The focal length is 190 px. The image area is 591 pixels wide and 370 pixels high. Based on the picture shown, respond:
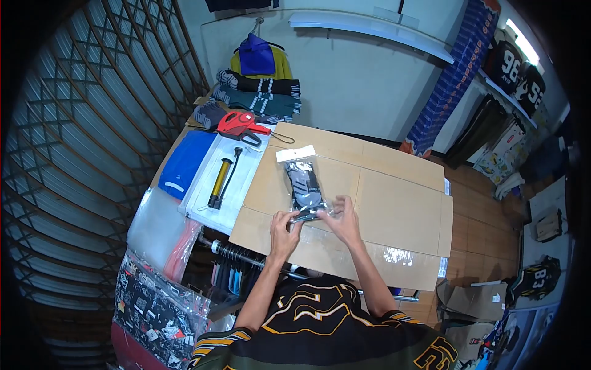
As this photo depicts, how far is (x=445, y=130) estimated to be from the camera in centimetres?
145.4

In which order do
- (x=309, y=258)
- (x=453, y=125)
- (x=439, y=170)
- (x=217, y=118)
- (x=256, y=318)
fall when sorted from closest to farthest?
(x=256, y=318), (x=309, y=258), (x=439, y=170), (x=217, y=118), (x=453, y=125)

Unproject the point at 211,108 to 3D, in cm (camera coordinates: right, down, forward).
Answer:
(-43.1, -43.6, 88.6)

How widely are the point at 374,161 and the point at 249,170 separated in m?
0.46

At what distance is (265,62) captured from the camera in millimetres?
1110

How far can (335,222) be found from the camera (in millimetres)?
514

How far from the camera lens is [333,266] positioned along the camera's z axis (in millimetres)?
528

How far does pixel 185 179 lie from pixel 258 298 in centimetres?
62.3

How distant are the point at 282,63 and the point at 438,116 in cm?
130.0

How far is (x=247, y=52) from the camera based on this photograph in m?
1.02

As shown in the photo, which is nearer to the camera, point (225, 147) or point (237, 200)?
point (237, 200)

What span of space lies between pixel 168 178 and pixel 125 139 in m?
0.82

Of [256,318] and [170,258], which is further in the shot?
[170,258]

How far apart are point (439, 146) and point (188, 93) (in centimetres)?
268.7

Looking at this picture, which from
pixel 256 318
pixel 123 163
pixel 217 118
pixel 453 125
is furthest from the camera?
pixel 453 125

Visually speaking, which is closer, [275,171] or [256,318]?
[256,318]

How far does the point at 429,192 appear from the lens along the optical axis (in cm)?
58.2

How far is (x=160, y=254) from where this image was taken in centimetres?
58.8

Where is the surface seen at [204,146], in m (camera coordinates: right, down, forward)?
(-0.431, -0.213, 0.840)

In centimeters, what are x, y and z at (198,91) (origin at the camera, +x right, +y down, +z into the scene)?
(-100.1, -105.2, 164.4)

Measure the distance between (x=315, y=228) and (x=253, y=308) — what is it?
0.31 meters

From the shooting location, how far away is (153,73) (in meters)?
1.03

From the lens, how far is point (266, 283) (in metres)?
0.46
